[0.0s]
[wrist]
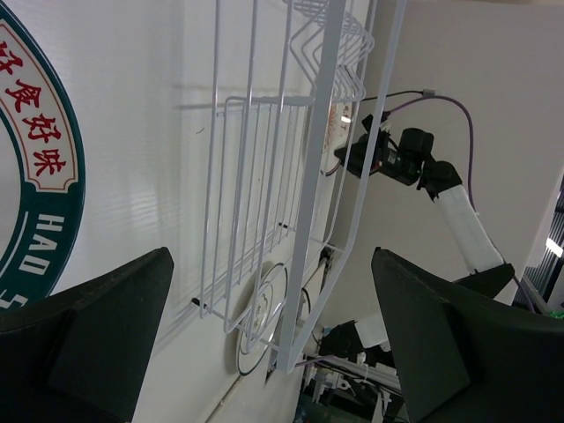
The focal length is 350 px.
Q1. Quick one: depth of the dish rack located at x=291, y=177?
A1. 547 mm.

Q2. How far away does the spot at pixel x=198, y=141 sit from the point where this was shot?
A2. 293 mm.

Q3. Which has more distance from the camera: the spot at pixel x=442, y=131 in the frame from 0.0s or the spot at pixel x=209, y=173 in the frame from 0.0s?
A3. The spot at pixel x=442, y=131 in the frame from 0.0s.

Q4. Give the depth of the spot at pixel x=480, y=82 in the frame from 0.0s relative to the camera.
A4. 919 mm.

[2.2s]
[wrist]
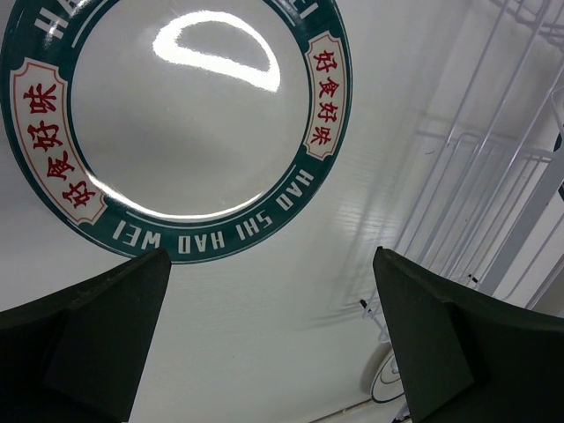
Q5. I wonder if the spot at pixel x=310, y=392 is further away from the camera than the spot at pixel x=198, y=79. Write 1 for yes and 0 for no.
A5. 1

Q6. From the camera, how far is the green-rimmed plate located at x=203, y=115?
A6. 189 mm.

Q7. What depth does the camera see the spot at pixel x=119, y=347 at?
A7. 104 mm.

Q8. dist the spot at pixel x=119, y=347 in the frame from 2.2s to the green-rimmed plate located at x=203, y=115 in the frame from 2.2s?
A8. 127 mm.

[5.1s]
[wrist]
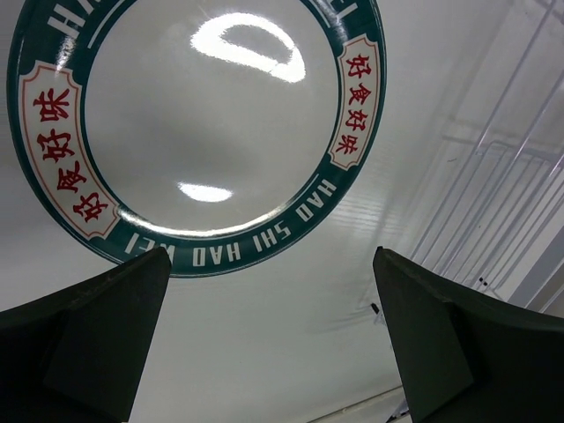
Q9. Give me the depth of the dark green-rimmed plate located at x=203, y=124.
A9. 169 mm.

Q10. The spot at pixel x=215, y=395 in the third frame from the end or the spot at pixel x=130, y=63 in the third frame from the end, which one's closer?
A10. The spot at pixel x=130, y=63 in the third frame from the end.

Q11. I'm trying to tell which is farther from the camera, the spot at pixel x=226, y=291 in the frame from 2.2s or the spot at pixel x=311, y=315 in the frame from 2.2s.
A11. The spot at pixel x=311, y=315 in the frame from 2.2s.

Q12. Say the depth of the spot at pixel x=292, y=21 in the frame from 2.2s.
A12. 186 mm.

